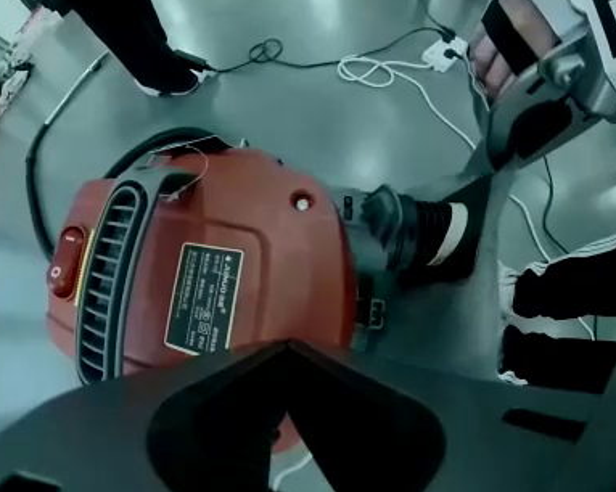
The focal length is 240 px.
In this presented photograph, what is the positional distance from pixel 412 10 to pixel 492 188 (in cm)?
103.7

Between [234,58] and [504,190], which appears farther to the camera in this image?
[234,58]

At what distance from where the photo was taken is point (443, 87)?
1.928 ft

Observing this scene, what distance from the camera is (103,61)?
0.815m

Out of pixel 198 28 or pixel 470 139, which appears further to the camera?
pixel 198 28

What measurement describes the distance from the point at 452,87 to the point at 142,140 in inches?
39.55

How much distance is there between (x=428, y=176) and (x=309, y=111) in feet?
1.174

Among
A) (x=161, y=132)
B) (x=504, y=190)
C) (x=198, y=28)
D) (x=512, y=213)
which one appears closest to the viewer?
(x=504, y=190)

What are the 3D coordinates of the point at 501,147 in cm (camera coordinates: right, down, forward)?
(15.6, -7.5, 16.0)

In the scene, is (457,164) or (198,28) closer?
(457,164)

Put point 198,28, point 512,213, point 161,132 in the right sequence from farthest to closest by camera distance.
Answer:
point 198,28 > point 161,132 > point 512,213

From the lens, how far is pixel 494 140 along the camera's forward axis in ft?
0.515

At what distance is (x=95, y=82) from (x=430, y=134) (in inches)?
58.03

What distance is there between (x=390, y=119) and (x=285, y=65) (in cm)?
38.6

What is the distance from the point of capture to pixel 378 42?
2.106 ft

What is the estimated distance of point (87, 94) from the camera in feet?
2.549

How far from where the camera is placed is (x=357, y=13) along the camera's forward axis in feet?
2.239

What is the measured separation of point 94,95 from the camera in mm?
764

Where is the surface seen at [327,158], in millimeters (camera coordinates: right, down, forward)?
(50, -218, 582)

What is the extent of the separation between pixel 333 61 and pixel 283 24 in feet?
1.021

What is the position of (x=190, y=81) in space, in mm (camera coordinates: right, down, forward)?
(-394, -559, 662)

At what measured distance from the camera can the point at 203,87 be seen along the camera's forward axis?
2.217ft

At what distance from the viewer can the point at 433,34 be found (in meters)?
0.632
